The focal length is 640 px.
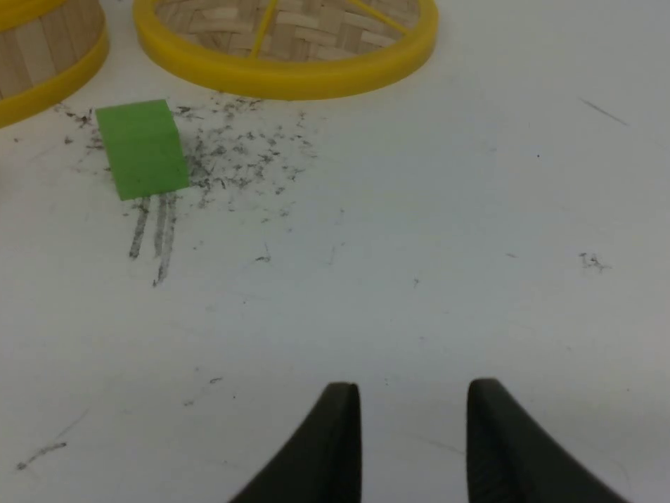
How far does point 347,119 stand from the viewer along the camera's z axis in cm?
40.0

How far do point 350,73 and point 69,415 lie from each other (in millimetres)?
264

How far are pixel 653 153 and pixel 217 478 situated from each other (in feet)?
1.029

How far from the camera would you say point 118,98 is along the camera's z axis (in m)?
0.411

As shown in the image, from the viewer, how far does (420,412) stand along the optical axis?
0.245 meters

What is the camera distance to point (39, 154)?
0.366 m

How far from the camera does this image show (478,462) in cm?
10.2

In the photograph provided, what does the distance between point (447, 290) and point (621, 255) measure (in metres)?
0.095

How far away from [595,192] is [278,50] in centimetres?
21.6

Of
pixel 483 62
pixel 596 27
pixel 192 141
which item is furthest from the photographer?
pixel 596 27

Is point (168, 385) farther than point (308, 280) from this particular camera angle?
No

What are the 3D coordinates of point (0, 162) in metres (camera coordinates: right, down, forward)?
(-0.178, -0.047, 0.359)

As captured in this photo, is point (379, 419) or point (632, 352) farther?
point (632, 352)

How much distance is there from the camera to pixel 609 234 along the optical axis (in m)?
0.323

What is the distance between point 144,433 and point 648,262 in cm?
24.4

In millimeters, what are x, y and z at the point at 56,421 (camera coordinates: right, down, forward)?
(-101, 62, 243)

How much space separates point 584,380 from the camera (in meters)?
0.256

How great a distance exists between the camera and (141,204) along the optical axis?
336 mm

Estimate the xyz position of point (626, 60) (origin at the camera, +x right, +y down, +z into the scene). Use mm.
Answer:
(218, -143, 465)

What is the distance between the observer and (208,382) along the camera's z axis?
25.5cm

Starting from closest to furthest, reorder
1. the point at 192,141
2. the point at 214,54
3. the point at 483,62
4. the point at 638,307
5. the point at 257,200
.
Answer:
the point at 638,307 → the point at 257,200 → the point at 192,141 → the point at 214,54 → the point at 483,62

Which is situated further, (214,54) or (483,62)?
(483,62)

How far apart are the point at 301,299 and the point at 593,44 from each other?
0.343 m
